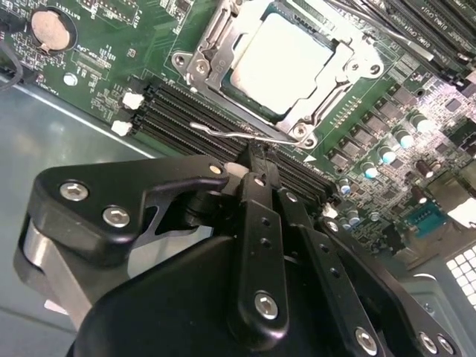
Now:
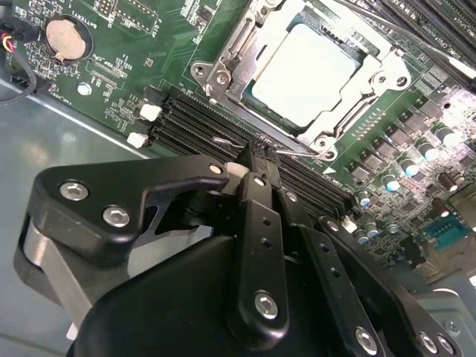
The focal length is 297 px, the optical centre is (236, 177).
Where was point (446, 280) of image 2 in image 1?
[425, 266]
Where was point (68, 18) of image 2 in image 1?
[53, 10]
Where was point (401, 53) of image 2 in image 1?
[373, 42]
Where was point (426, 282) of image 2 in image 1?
[407, 268]
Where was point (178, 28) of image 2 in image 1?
[158, 19]
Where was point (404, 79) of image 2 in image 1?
[377, 67]
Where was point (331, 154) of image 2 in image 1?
[310, 142]
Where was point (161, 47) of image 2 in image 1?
[143, 37]
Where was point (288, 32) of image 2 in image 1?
[263, 21]
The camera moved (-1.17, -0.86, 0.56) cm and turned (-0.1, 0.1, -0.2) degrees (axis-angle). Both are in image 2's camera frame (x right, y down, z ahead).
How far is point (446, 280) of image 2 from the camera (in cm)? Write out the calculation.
Match in image 1: (425, 266)
Lens distortion: small
Without the rotation = (425, 266) rotated by (0.1, -0.1, 0.2) degrees = (424, 266)
Shift in x = 424 - 446 = -22 px
Pixels from centre = 424 - 236 = 188 px
Depth = (focal length · move right - pixels from centre · move ahead) / shift = (297 · (-1.17) - 188 · 0.56) / (-22) = (-347.49 - 105.28) / (-22) = -452.77 / (-22) = 20.6 cm
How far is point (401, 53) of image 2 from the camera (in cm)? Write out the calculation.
Match in image 1: (373, 42)
Lens distortion: small
Without the rotation = (373, 42) rotated by (0.1, -0.1, 0.2) degrees = (373, 42)
Shift in x = 373 - 401 = -28 px
Pixels from centre = 373 - 236 = 137 px
Depth = (focal length · move right - pixels from centre · move ahead) / shift = (297 · (-1.17) - 137 · 0.56) / (-28) = (-347.49 - 76.72) / (-28) = -424.21 / (-28) = 15.2 cm
